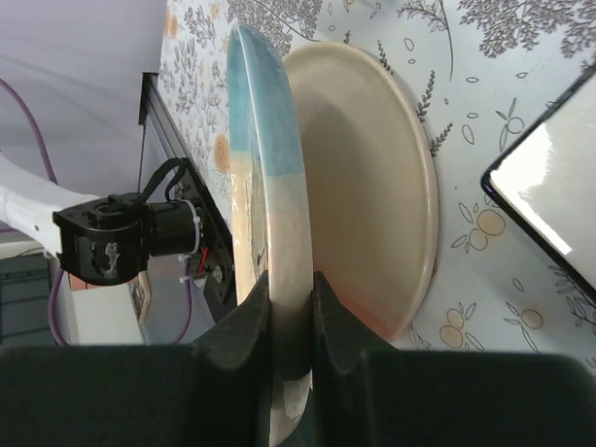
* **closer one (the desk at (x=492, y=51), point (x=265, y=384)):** point (x=265, y=384)
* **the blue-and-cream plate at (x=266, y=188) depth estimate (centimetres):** 12
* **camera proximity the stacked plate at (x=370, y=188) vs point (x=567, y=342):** point (x=567, y=342)
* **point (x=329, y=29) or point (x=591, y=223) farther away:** point (x=329, y=29)
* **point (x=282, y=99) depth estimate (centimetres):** 12
